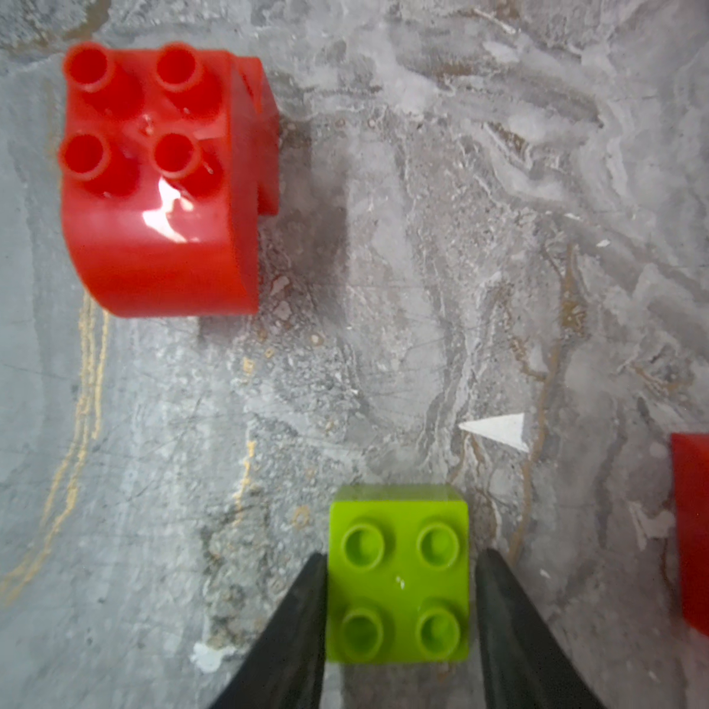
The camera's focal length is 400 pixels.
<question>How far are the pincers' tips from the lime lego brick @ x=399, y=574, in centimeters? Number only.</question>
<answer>0.8</answer>
